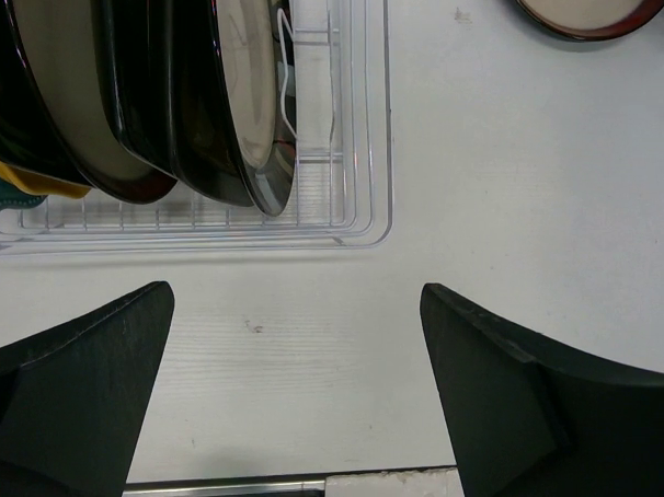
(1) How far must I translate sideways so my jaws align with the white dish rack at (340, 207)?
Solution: 3.0 cm right.
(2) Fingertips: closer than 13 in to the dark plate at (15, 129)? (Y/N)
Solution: Y.
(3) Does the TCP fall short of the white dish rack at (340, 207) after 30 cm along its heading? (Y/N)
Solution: N.
